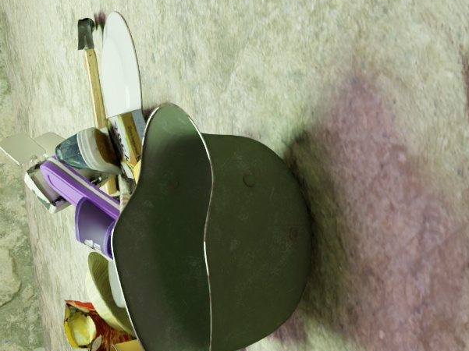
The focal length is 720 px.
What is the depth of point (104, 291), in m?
1.325
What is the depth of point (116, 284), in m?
1.257
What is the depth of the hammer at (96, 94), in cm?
136.0
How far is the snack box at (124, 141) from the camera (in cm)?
113.8
